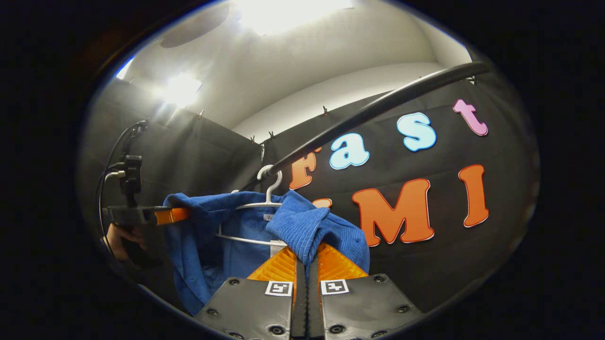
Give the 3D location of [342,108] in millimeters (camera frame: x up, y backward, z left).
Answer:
(549, -1002, -286)

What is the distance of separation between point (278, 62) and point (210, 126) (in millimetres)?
1370

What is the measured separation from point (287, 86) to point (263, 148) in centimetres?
131.5

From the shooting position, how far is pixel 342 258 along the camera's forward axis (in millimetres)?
99

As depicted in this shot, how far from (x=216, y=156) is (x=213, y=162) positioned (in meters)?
0.068

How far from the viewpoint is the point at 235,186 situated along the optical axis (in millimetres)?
1053

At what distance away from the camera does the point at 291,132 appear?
124.9cm

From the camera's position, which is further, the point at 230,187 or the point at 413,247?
the point at 230,187

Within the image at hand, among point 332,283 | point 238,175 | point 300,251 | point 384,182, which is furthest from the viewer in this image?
point 238,175

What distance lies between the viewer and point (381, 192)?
0.635 m

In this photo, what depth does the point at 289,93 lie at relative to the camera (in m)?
2.052

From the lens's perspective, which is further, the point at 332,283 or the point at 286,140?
the point at 286,140

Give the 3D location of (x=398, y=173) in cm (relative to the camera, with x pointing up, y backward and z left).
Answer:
(0.0, -61.0, -44.0)

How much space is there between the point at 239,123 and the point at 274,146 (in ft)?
6.052

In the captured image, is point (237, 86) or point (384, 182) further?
point (237, 86)

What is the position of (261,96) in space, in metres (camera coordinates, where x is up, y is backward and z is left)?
(1.395, -2.044, 0.671)

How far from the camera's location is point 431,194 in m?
0.476

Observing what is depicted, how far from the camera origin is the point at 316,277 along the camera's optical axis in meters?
0.077

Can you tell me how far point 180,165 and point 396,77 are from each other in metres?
2.303

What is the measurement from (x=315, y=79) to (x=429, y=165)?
2016 mm

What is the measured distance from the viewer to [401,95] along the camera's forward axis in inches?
4.44

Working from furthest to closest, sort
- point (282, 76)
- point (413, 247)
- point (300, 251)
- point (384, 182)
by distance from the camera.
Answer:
1. point (282, 76)
2. point (384, 182)
3. point (413, 247)
4. point (300, 251)

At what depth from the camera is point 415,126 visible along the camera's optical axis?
60.4 centimetres
